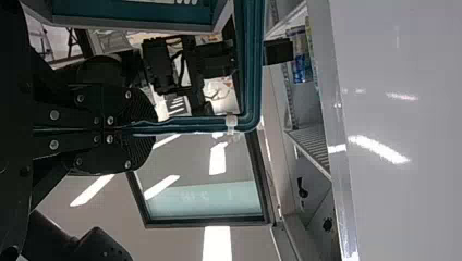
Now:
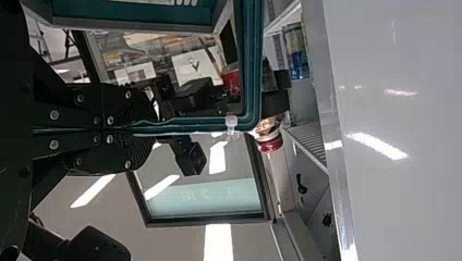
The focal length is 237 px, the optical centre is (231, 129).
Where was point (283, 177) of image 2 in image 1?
[284, 181]
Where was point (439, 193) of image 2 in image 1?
[444, 199]
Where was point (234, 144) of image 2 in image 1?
[235, 145]
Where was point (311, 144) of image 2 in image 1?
[312, 148]
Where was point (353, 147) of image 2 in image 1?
[357, 151]
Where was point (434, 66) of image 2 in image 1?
[440, 71]
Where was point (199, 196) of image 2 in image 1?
[199, 197]
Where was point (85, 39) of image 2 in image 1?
[88, 38]
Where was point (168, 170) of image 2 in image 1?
[168, 170]
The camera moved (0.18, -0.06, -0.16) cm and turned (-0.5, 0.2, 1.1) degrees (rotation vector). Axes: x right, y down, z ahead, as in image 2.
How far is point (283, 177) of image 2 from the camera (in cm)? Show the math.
Same point in image 1: (284, 181)
Lens distortion: small
Corrected for the turn = (284, 181) rotated by (0.5, -0.2, -1.1) degrees = (284, 178)
Parallax in x = 284 - 283 = 1 px, too small to triangulate
Depth by eye ~ 76.9 cm
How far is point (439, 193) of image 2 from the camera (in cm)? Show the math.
Same point in image 1: (444, 199)
Lens distortion: small
Corrected for the turn = (444, 199) rotated by (0.5, -0.2, -1.1) degrees = (443, 192)
Parallax in x = 443 - 439 = 4 px, too small to triangulate
Depth by eye ~ 21.9 cm
